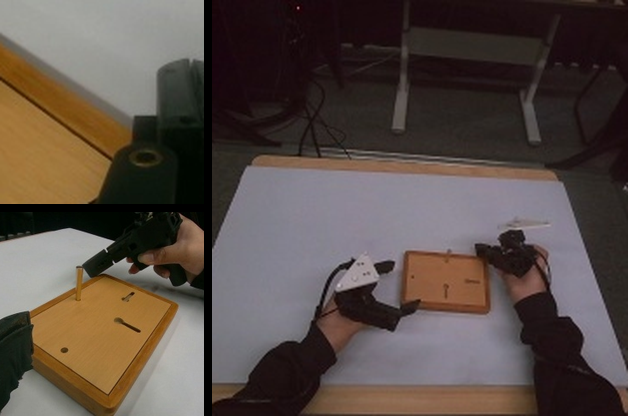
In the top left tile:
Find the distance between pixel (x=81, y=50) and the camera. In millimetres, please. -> 156 millimetres
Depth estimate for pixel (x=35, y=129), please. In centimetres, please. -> 12.0 centimetres
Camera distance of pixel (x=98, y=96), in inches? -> 5.7 inches
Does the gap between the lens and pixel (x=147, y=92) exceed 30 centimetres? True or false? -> false
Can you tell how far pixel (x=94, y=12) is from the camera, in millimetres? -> 164 millimetres
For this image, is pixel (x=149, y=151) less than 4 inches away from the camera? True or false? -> true
